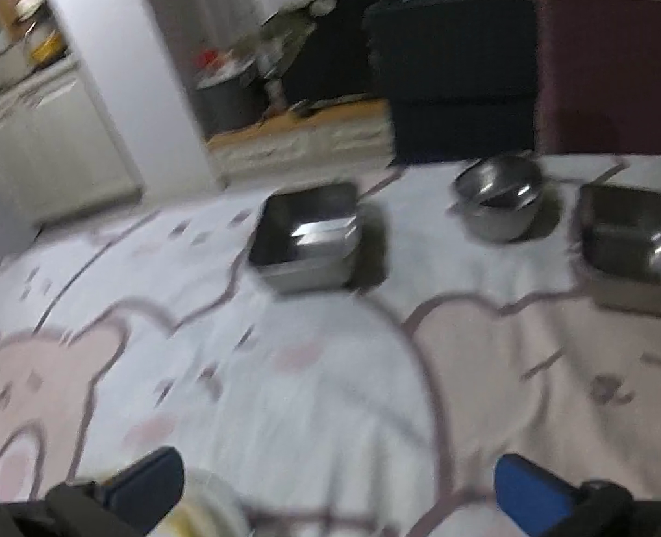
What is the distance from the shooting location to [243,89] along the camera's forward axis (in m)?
2.04

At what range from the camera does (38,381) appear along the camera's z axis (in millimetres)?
454

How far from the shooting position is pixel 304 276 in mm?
420

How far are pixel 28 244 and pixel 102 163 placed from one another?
1272mm

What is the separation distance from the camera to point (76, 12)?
1.70 meters

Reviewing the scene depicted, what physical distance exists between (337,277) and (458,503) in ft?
0.72

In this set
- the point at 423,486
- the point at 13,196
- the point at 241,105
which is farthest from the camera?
the point at 13,196

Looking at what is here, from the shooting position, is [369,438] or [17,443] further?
[17,443]

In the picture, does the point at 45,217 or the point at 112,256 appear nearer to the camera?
the point at 112,256

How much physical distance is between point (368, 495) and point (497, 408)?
107mm

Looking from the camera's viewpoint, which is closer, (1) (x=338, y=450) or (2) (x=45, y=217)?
(1) (x=338, y=450)

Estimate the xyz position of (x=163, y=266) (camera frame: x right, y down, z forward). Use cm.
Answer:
(-19.5, -0.6, 54.6)

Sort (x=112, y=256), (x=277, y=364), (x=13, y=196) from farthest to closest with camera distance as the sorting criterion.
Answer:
(x=13, y=196) → (x=112, y=256) → (x=277, y=364)

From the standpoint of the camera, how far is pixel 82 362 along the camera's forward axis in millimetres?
458

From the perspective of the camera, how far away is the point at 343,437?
12.63 inches

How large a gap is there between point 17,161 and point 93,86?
0.73 metres

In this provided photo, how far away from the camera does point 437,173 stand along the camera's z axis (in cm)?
54.7

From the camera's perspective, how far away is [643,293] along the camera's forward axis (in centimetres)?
30.8

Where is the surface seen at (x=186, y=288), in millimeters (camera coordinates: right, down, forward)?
(-154, 19, 502)

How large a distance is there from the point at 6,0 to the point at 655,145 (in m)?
3.30

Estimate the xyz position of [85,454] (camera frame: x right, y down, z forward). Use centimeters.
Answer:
(-21.8, 15.5, 36.2)

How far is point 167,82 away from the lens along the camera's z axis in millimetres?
1956

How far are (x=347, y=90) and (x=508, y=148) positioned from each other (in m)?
1.08
